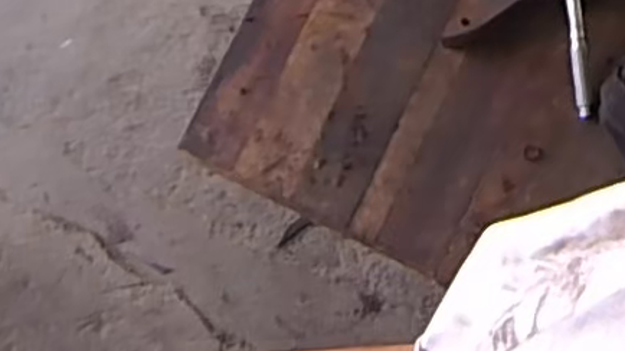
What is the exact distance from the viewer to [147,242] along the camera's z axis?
165.9 cm

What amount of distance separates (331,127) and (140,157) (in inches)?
33.23

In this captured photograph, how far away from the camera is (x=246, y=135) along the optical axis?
3.083ft

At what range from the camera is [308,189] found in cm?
92.1

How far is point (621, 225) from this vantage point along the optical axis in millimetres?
298

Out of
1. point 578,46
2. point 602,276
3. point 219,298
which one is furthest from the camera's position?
point 219,298

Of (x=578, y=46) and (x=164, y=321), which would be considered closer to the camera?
(x=578, y=46)

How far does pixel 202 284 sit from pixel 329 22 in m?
0.79

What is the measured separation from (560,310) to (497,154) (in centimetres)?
60.4

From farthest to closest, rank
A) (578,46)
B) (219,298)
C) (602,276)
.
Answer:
(219,298), (578,46), (602,276)

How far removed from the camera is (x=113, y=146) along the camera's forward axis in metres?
1.71

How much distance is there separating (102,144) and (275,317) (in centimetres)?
45.9

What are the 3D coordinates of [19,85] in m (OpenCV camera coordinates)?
(-0.552, -0.170, 1.750)

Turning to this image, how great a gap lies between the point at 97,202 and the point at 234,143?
0.81 meters

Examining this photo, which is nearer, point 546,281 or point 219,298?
point 546,281

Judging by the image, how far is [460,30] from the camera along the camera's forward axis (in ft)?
2.94

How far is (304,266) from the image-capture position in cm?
158.9

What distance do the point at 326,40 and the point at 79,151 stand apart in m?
0.89

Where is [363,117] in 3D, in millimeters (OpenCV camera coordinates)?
(52, -59, 924)

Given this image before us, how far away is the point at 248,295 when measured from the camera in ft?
5.26

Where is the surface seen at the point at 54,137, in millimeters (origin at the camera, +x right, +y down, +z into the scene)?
(-478, -71, 1717)

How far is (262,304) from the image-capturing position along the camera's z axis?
62.75 inches

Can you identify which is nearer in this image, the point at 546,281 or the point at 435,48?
the point at 546,281
